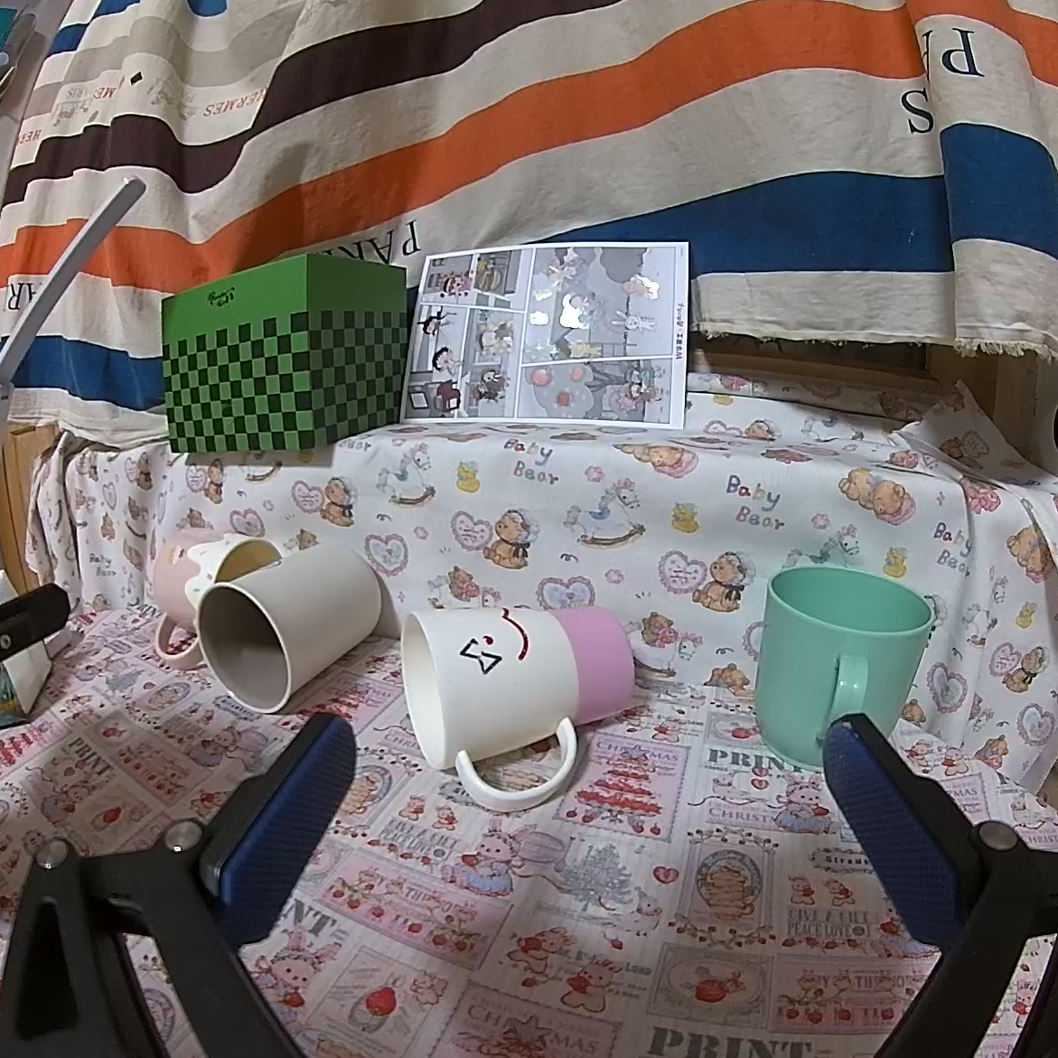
**To group a napkin with the teal cup at x=844, y=638, which side of the photo, left or right, should it be placed on?**
Right.

**Which side edge of the frame is the pink-and-white mug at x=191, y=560 farthest from: left or right?**
Right.

**Suppose a pointer is wrongly resting on the teal cup at x=844, y=638 instead of the white-and-pink face cup at x=492, y=678. To fix it, should it slide left or right in the picture?**
Left.

**Suppose the pink-and-white mug gets packed so it sits right over the white-and-pink face cup at x=492, y=678. In the photo, does the pink-and-white mug move right or left?**
Right.

